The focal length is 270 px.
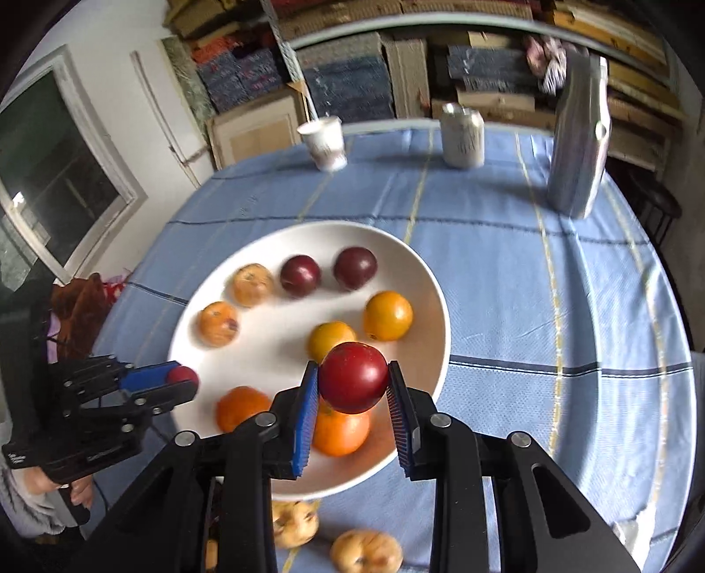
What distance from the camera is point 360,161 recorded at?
42.6 centimetres

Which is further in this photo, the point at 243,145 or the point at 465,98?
the point at 243,145

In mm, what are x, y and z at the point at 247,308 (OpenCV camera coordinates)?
(-112, 9, 269)

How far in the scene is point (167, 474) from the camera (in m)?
0.047

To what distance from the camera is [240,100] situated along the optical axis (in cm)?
111.8

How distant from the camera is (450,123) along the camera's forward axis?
0.985ft

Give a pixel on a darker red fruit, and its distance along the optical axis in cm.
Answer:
(352,375), 10.5 cm

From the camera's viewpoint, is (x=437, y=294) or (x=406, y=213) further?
(x=406, y=213)

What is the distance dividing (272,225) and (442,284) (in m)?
0.254

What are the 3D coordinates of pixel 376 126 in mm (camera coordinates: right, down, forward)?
(103, -832, 1107)

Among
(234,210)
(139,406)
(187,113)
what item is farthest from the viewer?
(187,113)

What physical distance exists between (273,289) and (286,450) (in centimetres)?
22.6

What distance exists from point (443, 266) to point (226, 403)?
0.736ft

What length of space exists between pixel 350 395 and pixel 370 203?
0.290 m

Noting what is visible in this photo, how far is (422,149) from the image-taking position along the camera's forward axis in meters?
0.408

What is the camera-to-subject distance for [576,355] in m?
0.165

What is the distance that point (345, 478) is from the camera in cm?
13.9

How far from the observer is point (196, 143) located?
117.8 cm
